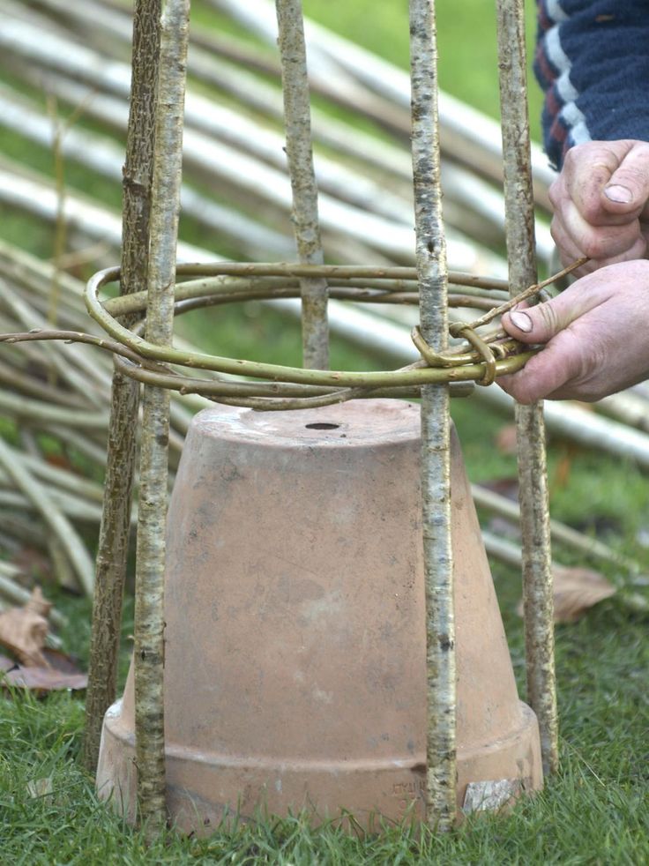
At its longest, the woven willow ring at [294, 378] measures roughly 28.4 centimeters.
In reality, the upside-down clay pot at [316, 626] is 26.8 centimeters wide.
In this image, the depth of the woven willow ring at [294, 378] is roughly 114.0 centimeters.
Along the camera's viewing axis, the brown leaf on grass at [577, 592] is 170.7 centimeters out.
